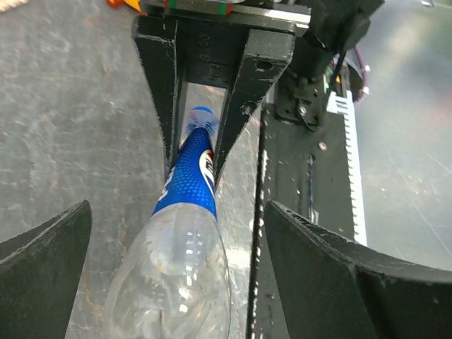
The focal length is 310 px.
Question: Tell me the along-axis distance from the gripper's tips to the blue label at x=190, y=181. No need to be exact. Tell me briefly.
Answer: Approximately 27 millimeters.

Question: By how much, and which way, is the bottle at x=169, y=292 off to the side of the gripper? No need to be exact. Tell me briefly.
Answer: I'd say 3 millimeters left.

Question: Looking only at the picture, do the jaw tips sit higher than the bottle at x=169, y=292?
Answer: Yes.

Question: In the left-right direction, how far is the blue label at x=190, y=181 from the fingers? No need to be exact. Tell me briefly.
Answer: 7 millimeters right, more or less.

